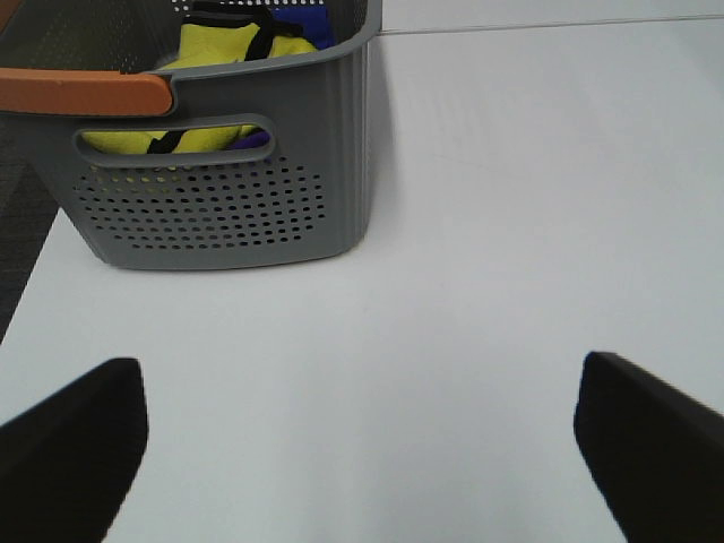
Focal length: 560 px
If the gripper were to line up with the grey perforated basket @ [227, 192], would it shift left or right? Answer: Left.
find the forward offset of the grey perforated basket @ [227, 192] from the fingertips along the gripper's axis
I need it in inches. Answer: 10in.
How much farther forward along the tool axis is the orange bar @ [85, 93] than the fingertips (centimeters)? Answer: 20cm.
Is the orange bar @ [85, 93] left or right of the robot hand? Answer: Left.
